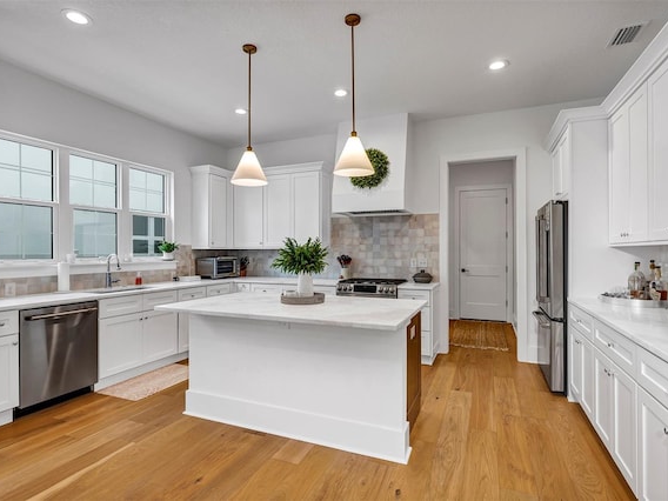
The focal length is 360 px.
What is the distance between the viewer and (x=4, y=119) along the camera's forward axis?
3.17 m

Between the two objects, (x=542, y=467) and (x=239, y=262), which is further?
(x=239, y=262)

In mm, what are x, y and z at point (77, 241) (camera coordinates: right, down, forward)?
(-2682, -93, 3835)

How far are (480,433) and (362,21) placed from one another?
304 centimetres

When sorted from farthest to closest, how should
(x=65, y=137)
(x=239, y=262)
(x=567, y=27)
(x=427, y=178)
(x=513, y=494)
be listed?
1. (x=239, y=262)
2. (x=427, y=178)
3. (x=65, y=137)
4. (x=567, y=27)
5. (x=513, y=494)

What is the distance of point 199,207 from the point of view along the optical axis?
5096mm

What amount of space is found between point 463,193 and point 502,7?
4246mm

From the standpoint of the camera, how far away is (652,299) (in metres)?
2.50

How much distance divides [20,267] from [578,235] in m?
4.91

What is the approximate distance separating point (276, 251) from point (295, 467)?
11.8 ft

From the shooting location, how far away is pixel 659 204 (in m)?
2.17

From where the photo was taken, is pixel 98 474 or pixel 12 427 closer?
pixel 98 474

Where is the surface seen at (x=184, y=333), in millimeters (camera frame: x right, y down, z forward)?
(-1787, 989, 4352)

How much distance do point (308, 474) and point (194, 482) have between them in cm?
64

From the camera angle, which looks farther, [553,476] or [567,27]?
[567,27]

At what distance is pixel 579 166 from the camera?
3072mm

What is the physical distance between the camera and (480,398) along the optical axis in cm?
315

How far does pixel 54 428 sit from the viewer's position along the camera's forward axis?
8.85 ft

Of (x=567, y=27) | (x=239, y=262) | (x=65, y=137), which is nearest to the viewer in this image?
(x=567, y=27)

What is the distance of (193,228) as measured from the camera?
515cm

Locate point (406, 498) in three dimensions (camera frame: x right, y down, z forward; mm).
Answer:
(381, 1301, 1889)

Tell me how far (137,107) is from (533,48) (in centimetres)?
406

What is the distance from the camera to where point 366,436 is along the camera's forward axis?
2.32 metres
